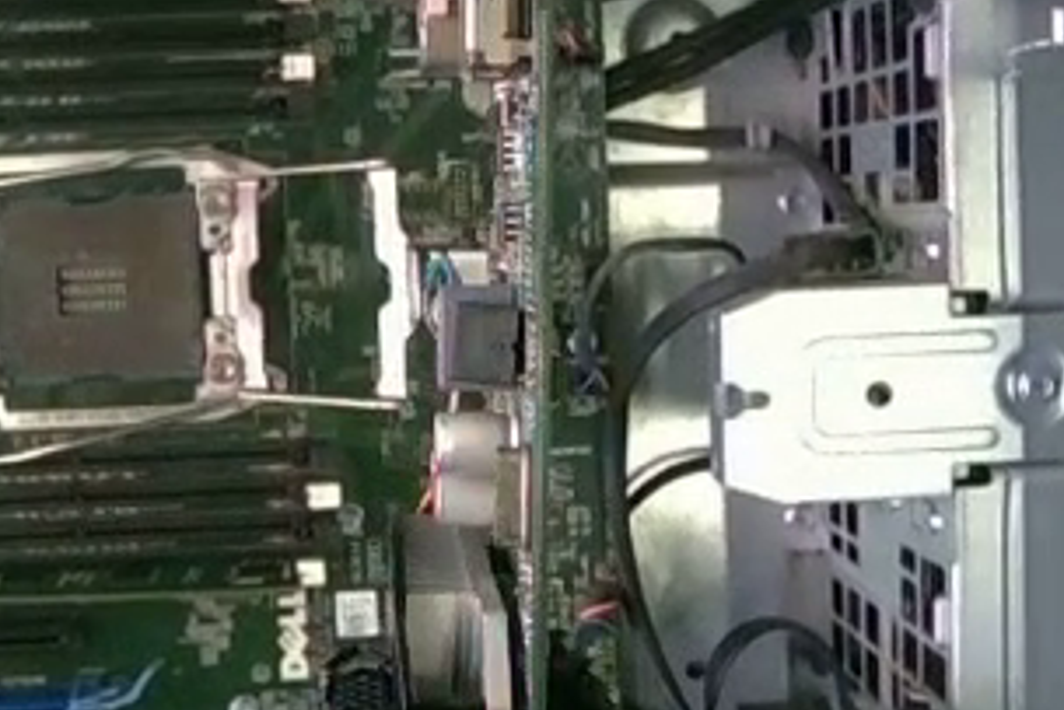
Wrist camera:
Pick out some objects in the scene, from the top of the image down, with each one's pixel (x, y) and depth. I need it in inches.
black cable: [845, 201]; 14.5 in
black cable: [649, 480]; 15.5 in

